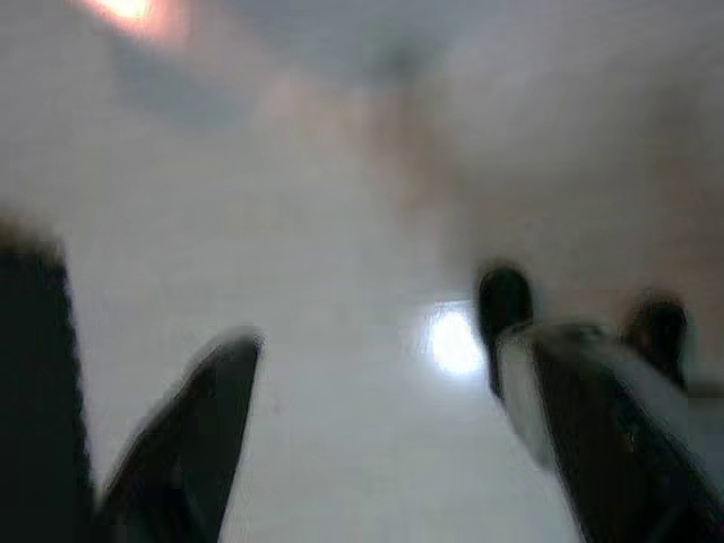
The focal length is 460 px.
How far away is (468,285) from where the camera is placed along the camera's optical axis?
0.67 metres

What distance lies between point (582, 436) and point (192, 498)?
0.07 meters

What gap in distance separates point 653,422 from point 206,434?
73 mm

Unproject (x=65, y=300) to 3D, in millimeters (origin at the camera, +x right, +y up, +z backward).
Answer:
(-528, -55, -811)

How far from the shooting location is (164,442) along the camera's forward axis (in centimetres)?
7.0

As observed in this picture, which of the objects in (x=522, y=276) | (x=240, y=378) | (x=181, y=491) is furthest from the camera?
(x=522, y=276)

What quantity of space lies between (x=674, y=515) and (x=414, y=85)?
2.203ft

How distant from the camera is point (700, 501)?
0.06m

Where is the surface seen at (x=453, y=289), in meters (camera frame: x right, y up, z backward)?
(0.129, -0.029, -0.675)

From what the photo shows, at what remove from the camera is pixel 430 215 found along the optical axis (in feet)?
2.21

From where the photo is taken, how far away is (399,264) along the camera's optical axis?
688 millimetres

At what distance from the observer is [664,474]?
0.216 ft

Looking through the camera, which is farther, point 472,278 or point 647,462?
point 472,278

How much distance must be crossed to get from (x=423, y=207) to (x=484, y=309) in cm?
17.0

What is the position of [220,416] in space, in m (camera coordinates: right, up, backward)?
(-0.026, -0.027, -0.084)

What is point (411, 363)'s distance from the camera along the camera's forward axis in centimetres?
69.8

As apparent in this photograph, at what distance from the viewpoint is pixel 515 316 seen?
0.63 metres

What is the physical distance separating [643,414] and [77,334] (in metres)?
0.91

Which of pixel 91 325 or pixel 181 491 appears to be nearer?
pixel 181 491

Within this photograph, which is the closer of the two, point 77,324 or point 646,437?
point 646,437

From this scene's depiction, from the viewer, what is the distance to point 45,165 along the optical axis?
891 mm

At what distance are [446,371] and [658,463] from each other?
0.64 metres

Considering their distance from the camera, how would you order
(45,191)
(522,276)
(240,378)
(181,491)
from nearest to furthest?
(181,491), (240,378), (522,276), (45,191)
